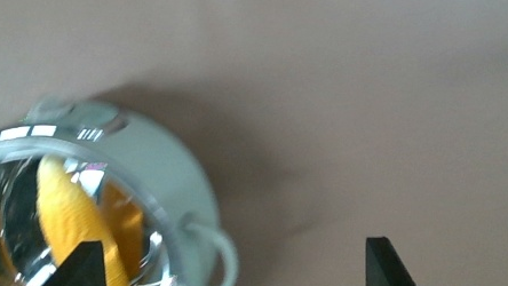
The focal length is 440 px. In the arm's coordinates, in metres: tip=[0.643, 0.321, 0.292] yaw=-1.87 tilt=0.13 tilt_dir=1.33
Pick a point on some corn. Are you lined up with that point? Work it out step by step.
Corn: at (71, 223)
Spot straight below the gripper: (289, 107)
Error right in the picture ≈ -0.173 m
Error up in the picture ≈ -0.078 m
Picture right, in the arm's axes = (cos(yaw), sin(yaw)) = (cos(-1.87), sin(-1.87)) = (-0.295, -0.956)
Picture up, in the arm's axes = (-sin(yaw), cos(yaw)) = (0.956, -0.295)
Move = error right × picture right + error up × picture up = -0.173 × (-0.295, -0.956) + (-0.078) × (0.956, -0.295) = (-0.024, 0.188) m
Target = tip + move = (0.643, 0.321) + (-0.024, 0.188) = (0.619, 0.509) m
Length of the move = √((-0.024)² + 0.188²) = 0.190 m
Lined up (within 0.02 m)? 0.190 ≥ 0.02, so no
